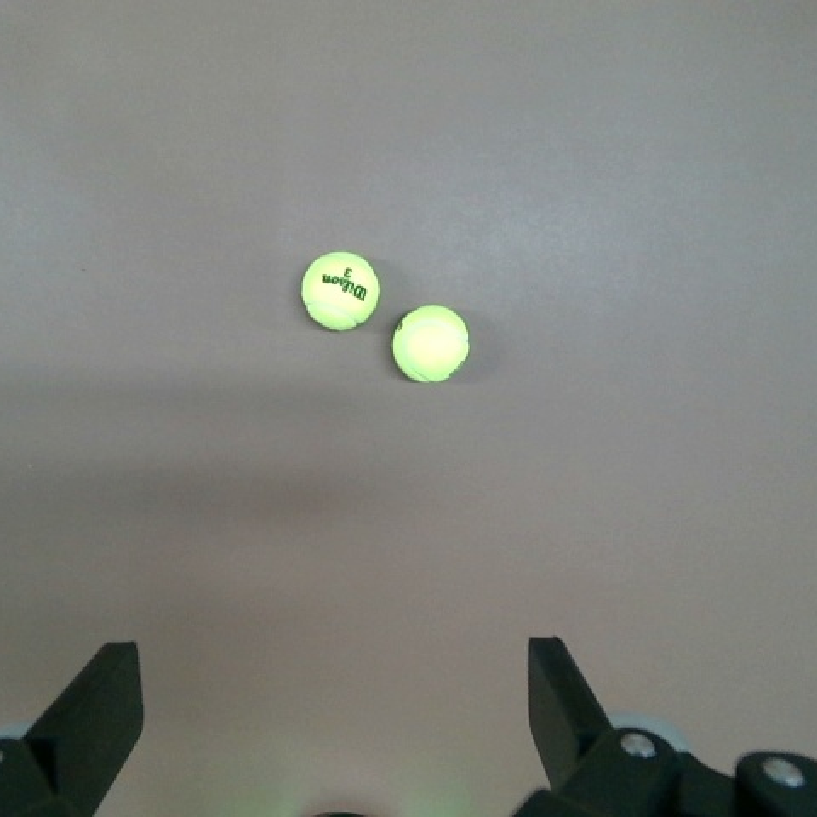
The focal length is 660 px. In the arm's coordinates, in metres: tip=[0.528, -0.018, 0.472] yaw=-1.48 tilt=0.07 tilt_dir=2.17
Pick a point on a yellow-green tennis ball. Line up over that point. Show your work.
Yellow-green tennis ball: at (337, 281)
Spot straight below the gripper: (394, 398)
Error right in the image ≈ -0.043 m
Error up in the image ≈ 0.108 m
Image right, in the arm's axes = (cos(yaw), sin(yaw)) = (cos(-1.48), sin(-1.48)) = (0.091, -0.996)
Image up, in the arm's axes = (-sin(yaw), cos(yaw)) = (0.996, 0.091)
Move = error right × image right + error up × image up = -0.043 × (0.091, -0.996) + 0.108 × (0.996, 0.091) = (0.104, 0.053) m
New position = tip + move = (0.528, -0.018) + (0.104, 0.053) = (0.632, 0.035) m
Distance to move = √(0.104² + 0.053²) = 0.117 m
Lined up to begin with (within 0.02 m)? 0.117 ≥ 0.02, so no
